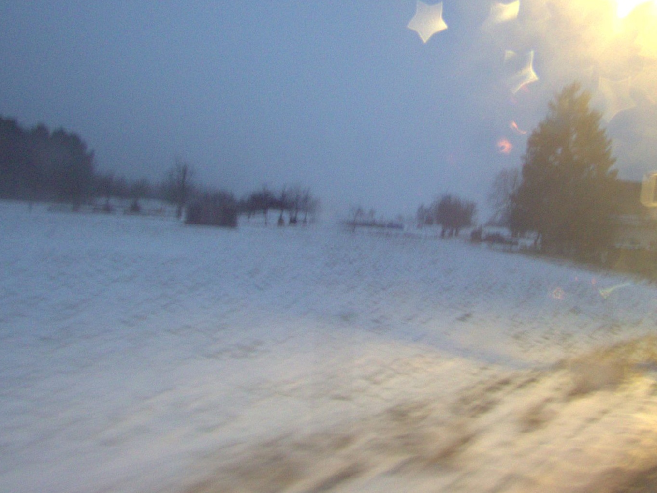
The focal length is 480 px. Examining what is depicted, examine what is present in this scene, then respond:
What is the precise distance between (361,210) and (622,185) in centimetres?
3646

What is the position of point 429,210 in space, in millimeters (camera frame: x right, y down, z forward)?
(16073, -5459, 75525)

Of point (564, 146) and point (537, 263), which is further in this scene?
point (564, 146)

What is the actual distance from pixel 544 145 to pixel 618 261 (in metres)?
19.9

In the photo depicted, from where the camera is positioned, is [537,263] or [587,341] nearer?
[587,341]

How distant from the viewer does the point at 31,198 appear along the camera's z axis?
68781mm

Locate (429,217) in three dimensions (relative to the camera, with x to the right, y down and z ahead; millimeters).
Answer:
(15781, -4212, 74034)

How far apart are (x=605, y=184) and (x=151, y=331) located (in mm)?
50445

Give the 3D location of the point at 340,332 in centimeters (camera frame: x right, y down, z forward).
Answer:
(24, 164, 951)

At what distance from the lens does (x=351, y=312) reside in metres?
11.7

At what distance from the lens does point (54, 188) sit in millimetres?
77943

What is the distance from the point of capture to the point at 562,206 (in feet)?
157

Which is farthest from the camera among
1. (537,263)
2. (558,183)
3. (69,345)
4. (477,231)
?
(477,231)

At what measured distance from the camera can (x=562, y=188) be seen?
4717 cm

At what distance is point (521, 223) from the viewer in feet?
170

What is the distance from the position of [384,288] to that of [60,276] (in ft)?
31.1

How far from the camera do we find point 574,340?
9.93m

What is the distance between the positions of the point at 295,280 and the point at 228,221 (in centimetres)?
4612

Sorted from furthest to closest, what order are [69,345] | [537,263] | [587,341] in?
[537,263] > [587,341] > [69,345]

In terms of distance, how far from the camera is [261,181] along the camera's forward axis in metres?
75.5

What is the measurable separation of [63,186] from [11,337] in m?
78.1

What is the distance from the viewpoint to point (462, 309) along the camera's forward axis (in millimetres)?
13205

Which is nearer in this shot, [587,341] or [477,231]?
[587,341]
